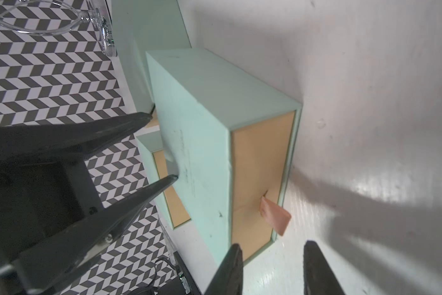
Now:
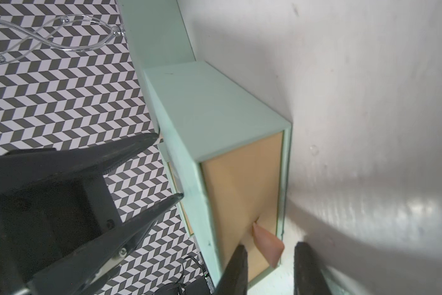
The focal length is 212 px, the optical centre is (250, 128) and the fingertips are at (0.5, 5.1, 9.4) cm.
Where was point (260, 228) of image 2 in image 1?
[268, 201]
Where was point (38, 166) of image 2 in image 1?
[26, 137]
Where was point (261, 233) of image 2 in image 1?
[269, 206]
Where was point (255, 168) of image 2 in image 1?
[268, 141]
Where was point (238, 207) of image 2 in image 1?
[252, 180]
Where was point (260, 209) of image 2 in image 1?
[269, 183]
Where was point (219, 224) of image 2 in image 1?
[235, 192]
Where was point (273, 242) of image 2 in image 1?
[280, 213]
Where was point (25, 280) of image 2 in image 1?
[9, 257]
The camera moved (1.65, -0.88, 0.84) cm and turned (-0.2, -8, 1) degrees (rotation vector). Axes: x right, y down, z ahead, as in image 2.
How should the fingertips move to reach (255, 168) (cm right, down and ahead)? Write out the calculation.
In image 1: (268, 141)
Lens distortion: small
Corrected for the turn = (268, 141) rotated by (0.2, 8, -1) degrees = (299, 140)
Shift in x = 299 − 255 = 44 px
Pixels from centre = 299 − 250 = 49 px
Depth = (focal length × move right − pixels from centre × move ahead) ÷ shift = (212 × 1.65 − 49 × 0.84) ÷ 44 = (349.8 − 41.16) ÷ 44 = 308.64 ÷ 44 = 7.0 cm
Right of the camera = (x − centre x) × depth ÷ focal length = (255 − 250) × 7.0 ÷ 212 = 0.2 cm
Down from the camera = (y − centre y) × depth ÷ focal length = (168 − 128) × 7.0 ÷ 212 = 1.3 cm
From the fingertips = (right, down, depth) − fingertips = (0.2, 1.3, 7.0) − (0.5, 5.1, 9.4) = (-0.3, -3.8, -2.4) cm
Would closing now pinch that exact spot? no
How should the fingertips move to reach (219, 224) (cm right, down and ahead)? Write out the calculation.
In image 1: (235, 192)
Lens distortion: small
Corrected for the turn = (235, 192) rotated by (0.2, 8, -1) degrees = (266, 191)
Shift in x = 266 − 219 = 47 px
Pixels from centre = 266 − 250 = 16 px
Depth = (focal length × move right − pixels from centre × move ahead) ÷ shift = (212 × 1.65 − 16 × 0.84) ÷ 47 = (349.8 − 13.44) ÷ 47 = 336.36 ÷ 47 = 7.2 cm
Right of the camera ≈ -1.1 cm
Down from the camera ≈ 3.0 cm
From the fingertips = (right, down, depth) − fingertips = (-1.1, 3.0, 7.2) − (0.5, 5.1, 9.4) = (-1.6, -2.1, -2.2) cm
Would closing now pinch that exact spot? no
